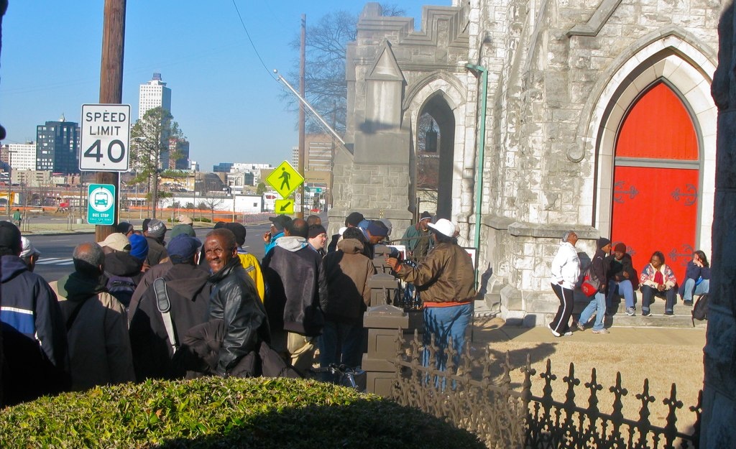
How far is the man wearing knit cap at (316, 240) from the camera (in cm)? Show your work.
Edge pixels: (320, 224), (318, 253)
Physical size ~ 33.0 cm
Apparent size = sqrt((320 - 318)**2 + (253 - 224)**2) = 29 px
Focal length ~ 730 px
Distance = focal length * physical size / apparent size = 730 * 33.0 / 29 = 830.7 cm
